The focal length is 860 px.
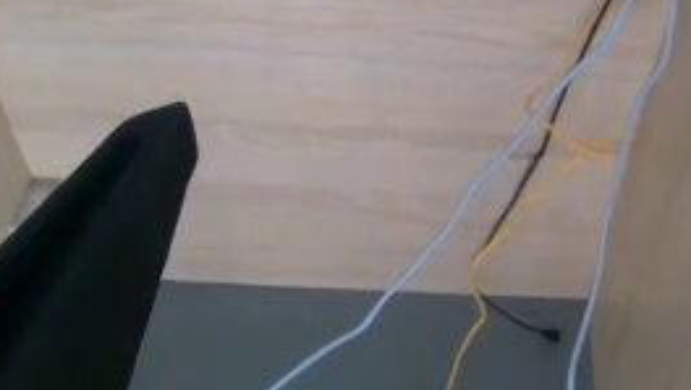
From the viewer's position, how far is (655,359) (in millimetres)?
851

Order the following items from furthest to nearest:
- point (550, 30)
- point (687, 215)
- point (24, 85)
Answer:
point (24, 85) → point (550, 30) → point (687, 215)

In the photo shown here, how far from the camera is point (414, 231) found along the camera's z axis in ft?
3.762

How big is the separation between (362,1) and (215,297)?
0.549 meters

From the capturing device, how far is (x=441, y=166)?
1.048 metres

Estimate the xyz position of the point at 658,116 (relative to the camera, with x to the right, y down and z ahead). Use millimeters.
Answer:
(327, -81, 861)

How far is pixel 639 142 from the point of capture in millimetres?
931

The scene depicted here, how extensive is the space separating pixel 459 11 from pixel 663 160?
0.259 meters

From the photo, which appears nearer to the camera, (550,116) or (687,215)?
(687,215)

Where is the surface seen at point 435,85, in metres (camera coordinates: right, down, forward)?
(0.102, -0.121, 0.951)

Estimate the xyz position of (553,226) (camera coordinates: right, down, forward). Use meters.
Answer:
(0.272, 0.043, 1.097)

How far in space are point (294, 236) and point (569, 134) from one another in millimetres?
414

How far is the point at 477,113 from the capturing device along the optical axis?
38.28 inches

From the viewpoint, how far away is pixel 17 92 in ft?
3.448

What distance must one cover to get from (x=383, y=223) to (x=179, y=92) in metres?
0.311

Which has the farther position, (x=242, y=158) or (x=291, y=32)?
(x=242, y=158)

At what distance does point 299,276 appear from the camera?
1.257 m

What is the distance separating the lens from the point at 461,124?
0.990 metres

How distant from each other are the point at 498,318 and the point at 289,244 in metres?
0.310

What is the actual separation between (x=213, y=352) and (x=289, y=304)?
12.0 cm

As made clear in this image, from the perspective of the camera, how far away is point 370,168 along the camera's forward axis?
3.511 ft

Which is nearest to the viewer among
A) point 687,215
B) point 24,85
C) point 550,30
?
point 687,215
